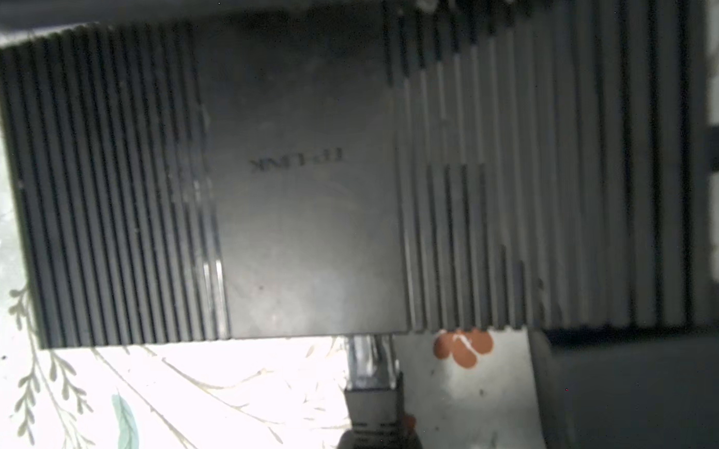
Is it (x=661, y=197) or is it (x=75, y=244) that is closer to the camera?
(x=661, y=197)

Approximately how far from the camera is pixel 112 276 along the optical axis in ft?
0.259

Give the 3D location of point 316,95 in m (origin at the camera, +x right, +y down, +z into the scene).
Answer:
(-0.008, -0.022, 0.067)

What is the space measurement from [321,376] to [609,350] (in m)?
0.072

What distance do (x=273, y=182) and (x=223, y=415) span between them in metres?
0.077

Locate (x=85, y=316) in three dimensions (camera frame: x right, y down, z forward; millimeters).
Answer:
(-61, 20, 81)

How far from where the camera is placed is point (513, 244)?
0.059 meters

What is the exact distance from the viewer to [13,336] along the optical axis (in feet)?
0.413

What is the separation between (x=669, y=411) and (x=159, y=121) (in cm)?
11.0

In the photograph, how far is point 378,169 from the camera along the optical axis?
0.065 metres

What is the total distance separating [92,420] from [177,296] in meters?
0.083

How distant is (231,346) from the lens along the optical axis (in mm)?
105

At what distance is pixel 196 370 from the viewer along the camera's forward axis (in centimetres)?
10.9

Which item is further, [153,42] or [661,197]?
[153,42]

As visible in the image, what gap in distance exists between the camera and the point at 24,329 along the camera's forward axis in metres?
0.125

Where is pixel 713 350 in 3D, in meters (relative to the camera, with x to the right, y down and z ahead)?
(0.061, 0.020, 0.054)

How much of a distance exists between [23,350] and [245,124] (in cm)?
12.3

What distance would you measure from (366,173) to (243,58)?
32 millimetres

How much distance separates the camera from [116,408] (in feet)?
0.383

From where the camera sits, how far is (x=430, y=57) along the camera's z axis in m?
0.062
